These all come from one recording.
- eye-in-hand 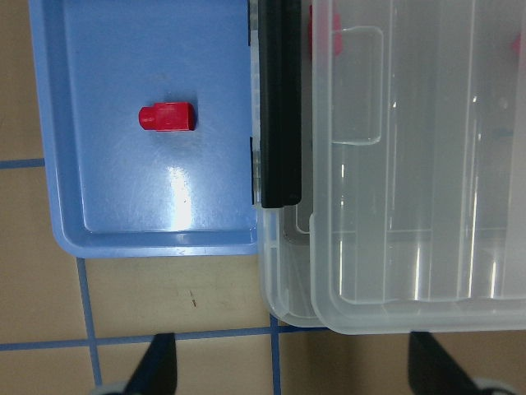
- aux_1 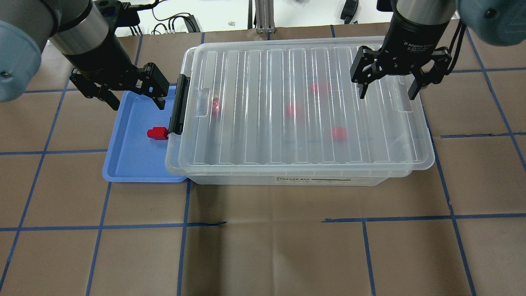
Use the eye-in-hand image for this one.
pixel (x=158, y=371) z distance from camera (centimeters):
12
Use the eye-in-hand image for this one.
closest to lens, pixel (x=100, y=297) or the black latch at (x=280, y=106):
black latch at (x=280, y=106)
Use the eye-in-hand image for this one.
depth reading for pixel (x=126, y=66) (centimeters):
44
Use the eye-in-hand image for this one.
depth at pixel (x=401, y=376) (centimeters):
51
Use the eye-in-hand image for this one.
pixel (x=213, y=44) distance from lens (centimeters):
44
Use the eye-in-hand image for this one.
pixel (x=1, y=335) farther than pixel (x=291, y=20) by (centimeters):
21
